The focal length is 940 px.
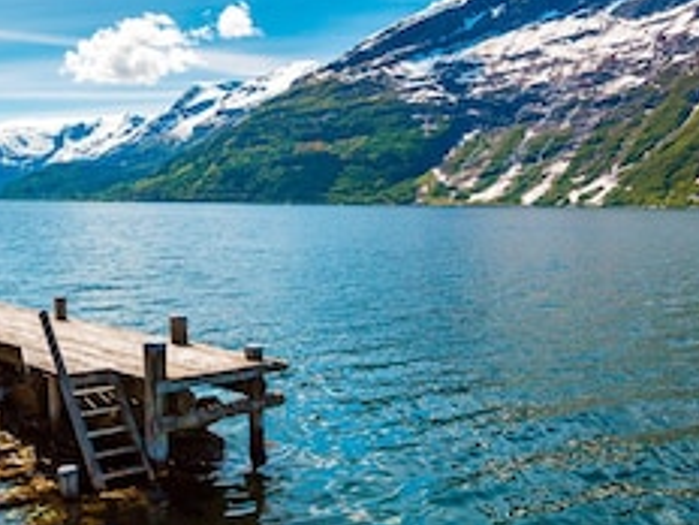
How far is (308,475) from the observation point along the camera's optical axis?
81.7 ft

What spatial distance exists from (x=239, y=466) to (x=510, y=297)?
41.8 m

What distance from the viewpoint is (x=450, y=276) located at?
260 feet

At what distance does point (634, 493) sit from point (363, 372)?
16555mm

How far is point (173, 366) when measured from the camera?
24339 mm

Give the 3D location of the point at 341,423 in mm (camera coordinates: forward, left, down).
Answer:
(30675, 358, 5059)

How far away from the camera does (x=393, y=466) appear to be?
84.9ft

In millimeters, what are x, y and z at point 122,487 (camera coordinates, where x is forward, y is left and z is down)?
(21741, 5276, 5110)

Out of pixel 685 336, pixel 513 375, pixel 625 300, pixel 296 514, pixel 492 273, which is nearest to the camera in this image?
pixel 296 514

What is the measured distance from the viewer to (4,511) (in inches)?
768

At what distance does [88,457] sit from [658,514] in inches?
506

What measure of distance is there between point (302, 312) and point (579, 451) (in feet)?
105

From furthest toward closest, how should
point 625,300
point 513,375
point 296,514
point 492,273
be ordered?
1. point 492,273
2. point 625,300
3. point 513,375
4. point 296,514

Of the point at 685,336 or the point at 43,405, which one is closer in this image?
the point at 43,405

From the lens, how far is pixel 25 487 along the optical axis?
2076 cm

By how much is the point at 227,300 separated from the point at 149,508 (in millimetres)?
44095

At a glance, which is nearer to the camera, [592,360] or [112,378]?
[112,378]

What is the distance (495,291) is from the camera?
68660 mm

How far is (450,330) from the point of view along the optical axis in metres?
50.7

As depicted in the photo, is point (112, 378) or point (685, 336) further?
point (685, 336)

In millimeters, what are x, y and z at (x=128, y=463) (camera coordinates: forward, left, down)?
(22882, 5415, 4808)

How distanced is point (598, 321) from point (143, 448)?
36049 mm

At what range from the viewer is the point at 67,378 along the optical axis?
22.7 meters
